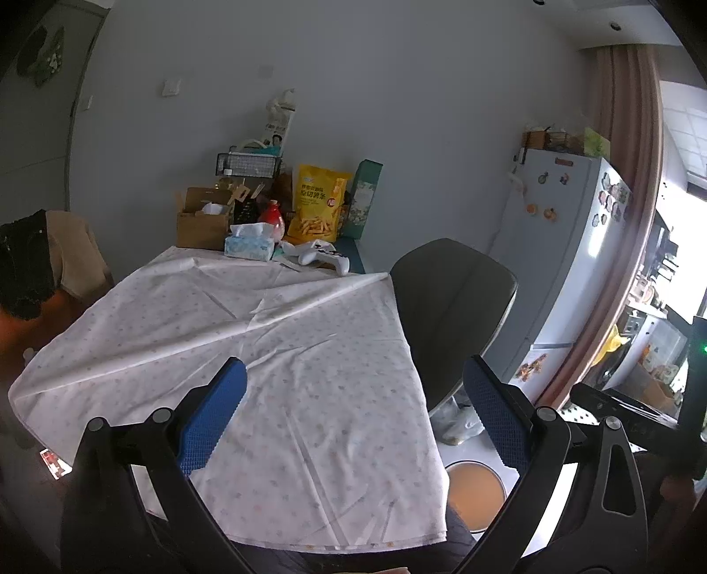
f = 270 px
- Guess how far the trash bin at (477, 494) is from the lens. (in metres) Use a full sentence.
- Measured from the camera, the trash bin at (477, 494) is 0.585 meters away.
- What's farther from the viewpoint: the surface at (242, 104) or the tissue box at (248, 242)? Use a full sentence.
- Ranking the surface at (242, 104) and the tissue box at (248, 242) by depth, the farther comes out as the surface at (242, 104).
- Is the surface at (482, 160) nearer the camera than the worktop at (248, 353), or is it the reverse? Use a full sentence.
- Between the surface at (482, 160) and the worktop at (248, 353), the one more in the foreground is the worktop at (248, 353).
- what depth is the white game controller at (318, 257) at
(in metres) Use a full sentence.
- The white game controller at (318, 257) has a depth from the camera of 0.807 meters.
